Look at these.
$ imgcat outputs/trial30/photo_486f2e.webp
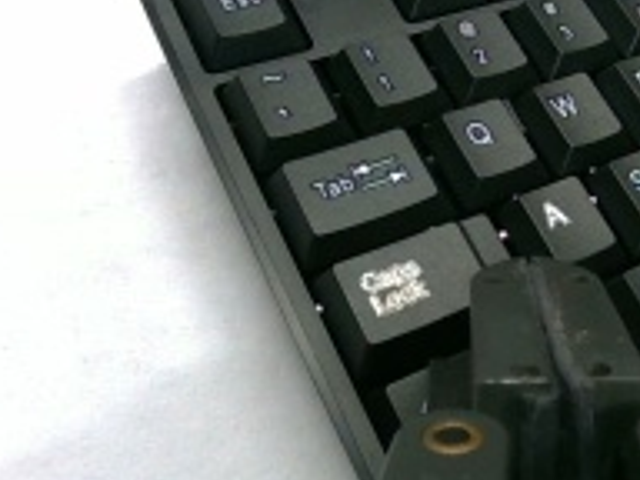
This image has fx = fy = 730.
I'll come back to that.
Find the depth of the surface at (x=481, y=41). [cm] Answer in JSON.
{"estimate_cm": 13.2}
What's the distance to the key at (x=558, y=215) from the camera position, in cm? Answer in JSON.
{"estimate_cm": 11.6}
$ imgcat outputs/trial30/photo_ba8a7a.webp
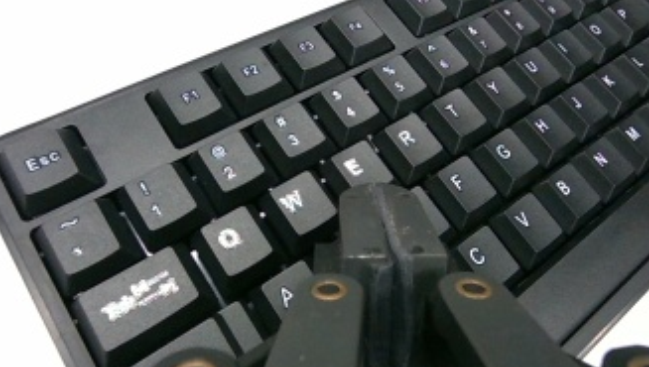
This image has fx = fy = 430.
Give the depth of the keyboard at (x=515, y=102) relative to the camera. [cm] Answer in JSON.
{"estimate_cm": 13.4}
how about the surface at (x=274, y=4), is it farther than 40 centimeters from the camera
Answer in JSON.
{"estimate": false}
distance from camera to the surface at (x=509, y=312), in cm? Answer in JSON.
{"estimate_cm": 6.2}
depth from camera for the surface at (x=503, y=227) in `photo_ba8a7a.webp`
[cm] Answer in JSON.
{"estimate_cm": 11.7}
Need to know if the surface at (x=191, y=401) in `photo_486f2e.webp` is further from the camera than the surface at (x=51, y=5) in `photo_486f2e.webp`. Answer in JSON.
{"estimate": false}
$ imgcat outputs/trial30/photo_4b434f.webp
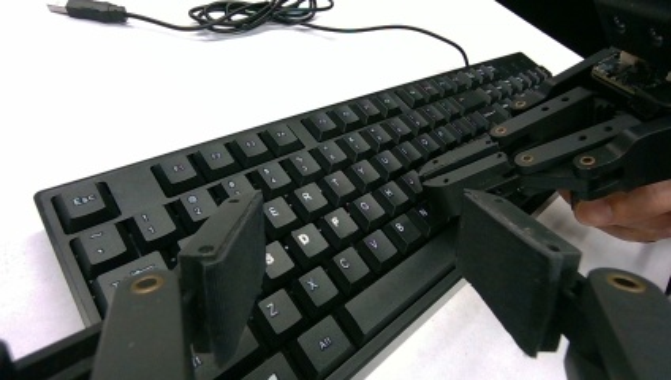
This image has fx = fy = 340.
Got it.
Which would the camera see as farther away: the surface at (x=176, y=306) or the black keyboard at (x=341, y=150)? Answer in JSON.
{"estimate": "black keyboard at (x=341, y=150)"}
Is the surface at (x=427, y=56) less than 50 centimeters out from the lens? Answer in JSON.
{"estimate": true}
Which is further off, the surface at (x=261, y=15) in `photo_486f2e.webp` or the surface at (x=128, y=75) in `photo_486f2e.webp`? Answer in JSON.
{"estimate": "surface at (x=128, y=75) in `photo_486f2e.webp`"}
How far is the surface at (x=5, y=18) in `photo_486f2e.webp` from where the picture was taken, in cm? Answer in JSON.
{"estimate_cm": 15.9}
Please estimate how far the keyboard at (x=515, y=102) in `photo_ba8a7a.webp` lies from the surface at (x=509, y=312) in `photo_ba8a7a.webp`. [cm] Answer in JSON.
{"estimate_cm": 9.1}
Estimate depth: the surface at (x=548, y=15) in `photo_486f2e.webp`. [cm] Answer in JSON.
{"estimate_cm": 13.6}
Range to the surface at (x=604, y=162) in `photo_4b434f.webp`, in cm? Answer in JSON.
{"estimate_cm": 14.4}
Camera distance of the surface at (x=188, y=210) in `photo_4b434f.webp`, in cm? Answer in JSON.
{"estimate_cm": 14.6}
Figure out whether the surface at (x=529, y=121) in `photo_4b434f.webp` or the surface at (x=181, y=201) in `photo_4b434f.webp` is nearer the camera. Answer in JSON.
{"estimate": "surface at (x=181, y=201) in `photo_4b434f.webp`"}
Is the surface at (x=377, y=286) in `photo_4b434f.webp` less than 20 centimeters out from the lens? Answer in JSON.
{"estimate": true}
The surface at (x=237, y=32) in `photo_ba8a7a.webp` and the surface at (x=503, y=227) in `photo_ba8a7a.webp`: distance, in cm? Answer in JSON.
{"estimate_cm": 11.4}
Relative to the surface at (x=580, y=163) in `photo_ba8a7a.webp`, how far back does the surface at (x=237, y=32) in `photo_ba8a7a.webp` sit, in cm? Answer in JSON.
{"estimate_cm": 2.9}
